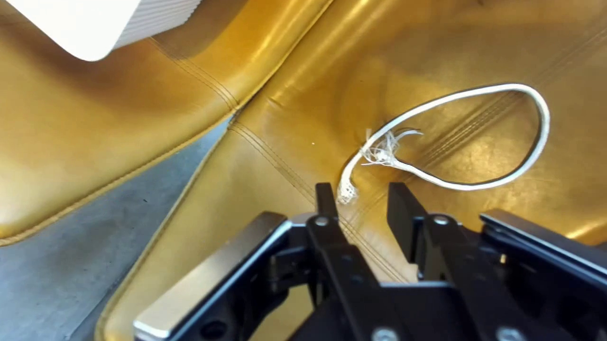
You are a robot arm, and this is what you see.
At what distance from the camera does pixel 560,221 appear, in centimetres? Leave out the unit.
42.6
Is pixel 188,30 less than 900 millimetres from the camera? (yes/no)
yes
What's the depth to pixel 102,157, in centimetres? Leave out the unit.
27.2
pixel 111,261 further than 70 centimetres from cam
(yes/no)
no
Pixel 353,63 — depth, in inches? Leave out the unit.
15.6
